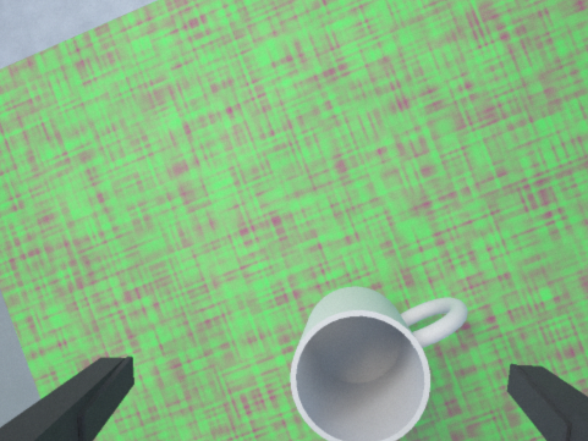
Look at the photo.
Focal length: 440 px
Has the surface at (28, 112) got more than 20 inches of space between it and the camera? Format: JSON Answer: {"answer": false}
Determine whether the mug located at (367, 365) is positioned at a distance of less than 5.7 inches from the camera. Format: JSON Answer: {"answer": false}
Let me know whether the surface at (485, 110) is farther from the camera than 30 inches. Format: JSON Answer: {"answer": false}
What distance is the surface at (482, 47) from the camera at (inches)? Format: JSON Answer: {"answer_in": 12}
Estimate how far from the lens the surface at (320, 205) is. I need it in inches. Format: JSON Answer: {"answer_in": 13}
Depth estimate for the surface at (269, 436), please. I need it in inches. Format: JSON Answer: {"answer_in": 13}
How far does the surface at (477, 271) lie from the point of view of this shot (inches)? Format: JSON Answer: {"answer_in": 12}
